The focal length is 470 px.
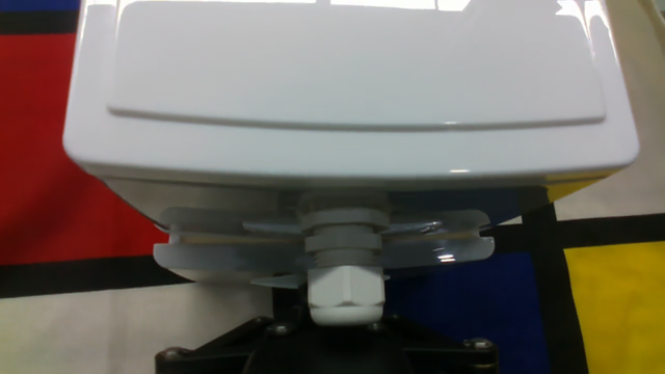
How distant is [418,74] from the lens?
10.7 centimetres

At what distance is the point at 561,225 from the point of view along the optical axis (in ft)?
1.149

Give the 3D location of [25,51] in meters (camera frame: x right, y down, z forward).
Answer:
(-0.222, -0.094, 0.336)

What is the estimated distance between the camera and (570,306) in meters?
0.334

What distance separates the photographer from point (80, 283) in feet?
0.983

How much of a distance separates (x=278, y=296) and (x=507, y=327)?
159 mm

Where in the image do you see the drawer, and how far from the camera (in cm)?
[353, 94], 10.5 cm

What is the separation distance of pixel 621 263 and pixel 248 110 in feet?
1.130

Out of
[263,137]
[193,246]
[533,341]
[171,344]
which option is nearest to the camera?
[263,137]

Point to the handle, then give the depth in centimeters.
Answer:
[346,275], 11.9 centimeters

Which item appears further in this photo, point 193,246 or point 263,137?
point 193,246

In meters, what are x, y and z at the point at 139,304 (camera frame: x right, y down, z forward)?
(-0.125, 0.078, 0.300)

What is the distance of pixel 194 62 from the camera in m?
0.102

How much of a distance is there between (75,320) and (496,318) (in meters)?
0.275

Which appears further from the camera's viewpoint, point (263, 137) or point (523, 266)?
point (523, 266)

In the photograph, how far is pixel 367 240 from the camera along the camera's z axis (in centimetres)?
12.2

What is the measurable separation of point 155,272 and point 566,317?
283mm

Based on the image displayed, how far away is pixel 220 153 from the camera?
0.327ft

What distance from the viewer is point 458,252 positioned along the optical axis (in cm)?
19.0
